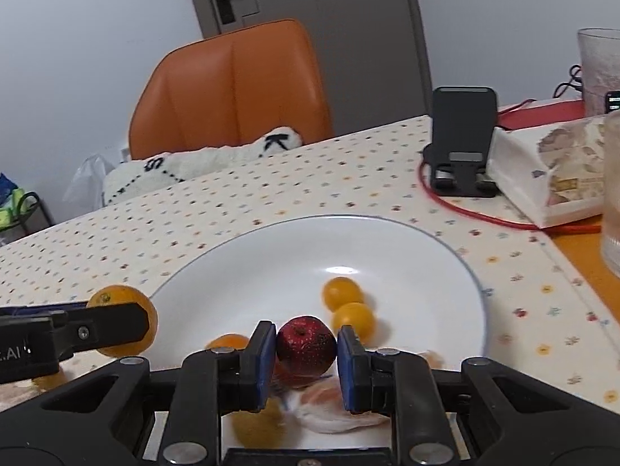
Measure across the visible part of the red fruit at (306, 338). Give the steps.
Real size: about 2.0 cm
Edges: (306, 316), (306, 378)
Size in the image = 378 - 316 = 62 px
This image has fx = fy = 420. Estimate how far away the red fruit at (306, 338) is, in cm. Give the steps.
Distance from the camera = focal length * real size / size in the image = 420 * 2.0 / 62 = 13.5 cm
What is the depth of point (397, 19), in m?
1.556
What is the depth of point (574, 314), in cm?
20.8
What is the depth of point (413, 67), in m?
1.667
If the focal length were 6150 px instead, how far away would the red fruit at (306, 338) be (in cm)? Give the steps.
Distance from the camera = focal length * real size / size in the image = 6150 * 2.0 / 62 = 198.4 cm
